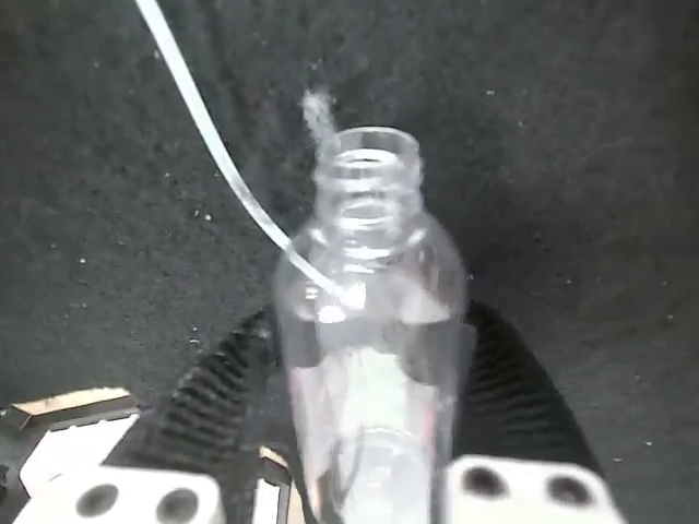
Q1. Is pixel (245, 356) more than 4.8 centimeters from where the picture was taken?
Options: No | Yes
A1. Yes

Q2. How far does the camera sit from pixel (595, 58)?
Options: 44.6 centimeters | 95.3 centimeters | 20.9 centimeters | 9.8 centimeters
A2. 9.8 centimeters

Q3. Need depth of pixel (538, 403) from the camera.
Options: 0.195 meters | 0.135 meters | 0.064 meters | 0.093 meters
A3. 0.093 meters

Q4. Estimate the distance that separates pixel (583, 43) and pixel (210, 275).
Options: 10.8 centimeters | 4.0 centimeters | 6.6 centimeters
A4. 10.8 centimeters

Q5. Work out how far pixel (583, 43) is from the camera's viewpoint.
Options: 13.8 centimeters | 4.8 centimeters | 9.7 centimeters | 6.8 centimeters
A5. 9.7 centimeters

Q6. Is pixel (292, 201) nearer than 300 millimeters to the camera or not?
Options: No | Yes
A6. Yes

